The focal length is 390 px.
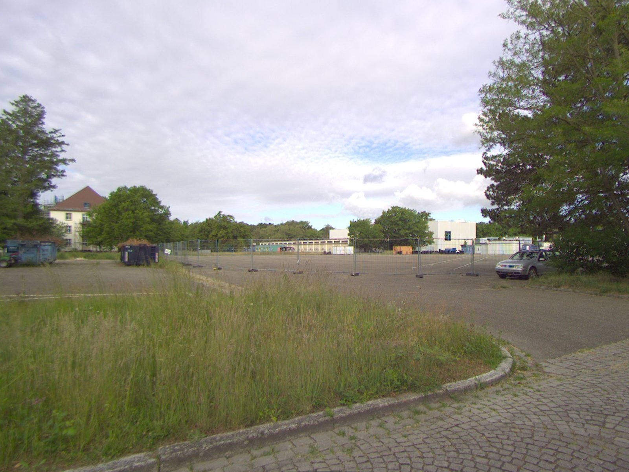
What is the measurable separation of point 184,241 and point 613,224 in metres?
29.0

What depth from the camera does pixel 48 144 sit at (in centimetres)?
7833

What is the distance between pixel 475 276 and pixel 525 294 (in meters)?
7.07

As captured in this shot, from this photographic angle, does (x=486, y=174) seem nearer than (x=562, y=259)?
No

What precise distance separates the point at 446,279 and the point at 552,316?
8.99m

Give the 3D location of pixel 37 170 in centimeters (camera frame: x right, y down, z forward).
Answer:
(-5169, -1165, 7416)

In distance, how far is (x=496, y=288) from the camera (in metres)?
13.2

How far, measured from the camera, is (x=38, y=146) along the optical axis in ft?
253

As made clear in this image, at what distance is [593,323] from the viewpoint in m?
7.58

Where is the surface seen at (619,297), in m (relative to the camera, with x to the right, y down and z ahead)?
(9.06, 1.77, 11.20)

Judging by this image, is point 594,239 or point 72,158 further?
point 72,158

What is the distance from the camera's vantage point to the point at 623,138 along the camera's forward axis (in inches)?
480

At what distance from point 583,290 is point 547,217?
10.8 metres

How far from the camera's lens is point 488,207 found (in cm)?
2351

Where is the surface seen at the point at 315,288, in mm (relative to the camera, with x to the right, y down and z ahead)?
(19, 967, 7435)

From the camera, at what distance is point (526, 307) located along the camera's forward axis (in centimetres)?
934

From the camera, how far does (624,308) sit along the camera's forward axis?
30.1ft

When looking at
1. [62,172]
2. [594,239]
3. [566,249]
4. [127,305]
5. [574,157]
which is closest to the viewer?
[127,305]

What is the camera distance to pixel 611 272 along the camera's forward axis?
15.7m

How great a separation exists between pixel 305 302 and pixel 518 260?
15.3m

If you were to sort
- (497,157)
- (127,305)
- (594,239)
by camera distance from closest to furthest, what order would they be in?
(127,305) < (594,239) < (497,157)

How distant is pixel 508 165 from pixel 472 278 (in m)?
9.00

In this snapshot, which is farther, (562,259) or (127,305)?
(562,259)
